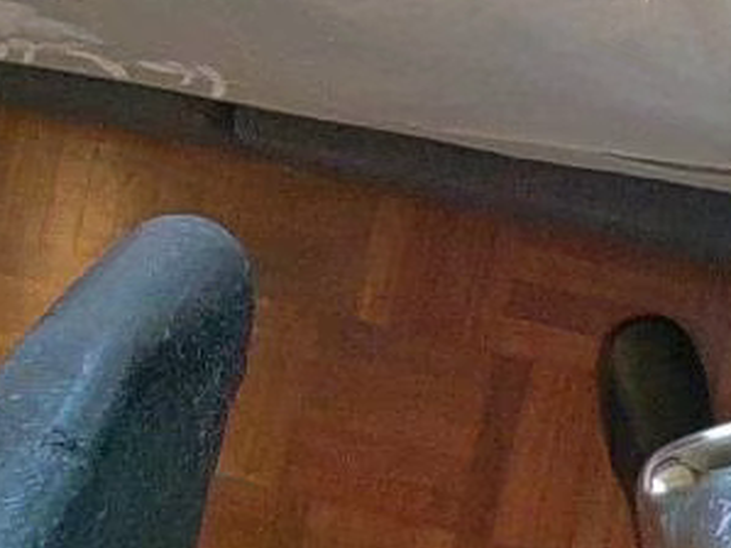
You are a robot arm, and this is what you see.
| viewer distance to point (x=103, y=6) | 288 millimeters |
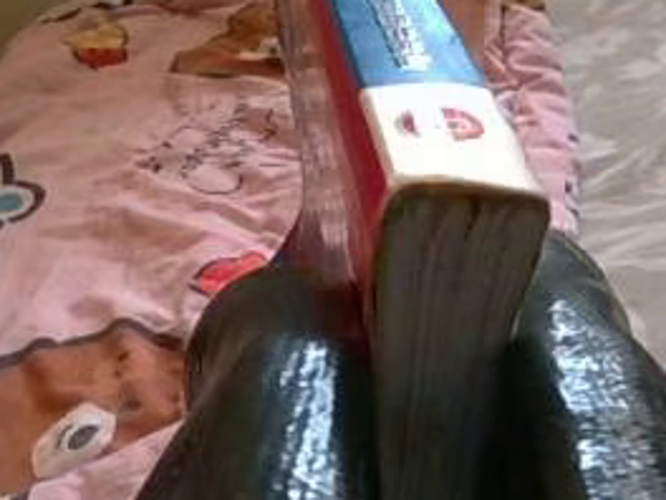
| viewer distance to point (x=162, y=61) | 1022 millimeters |
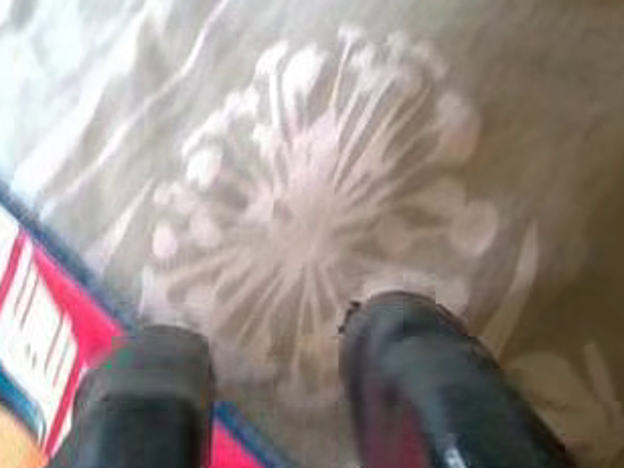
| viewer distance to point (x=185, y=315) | 177 millimeters |
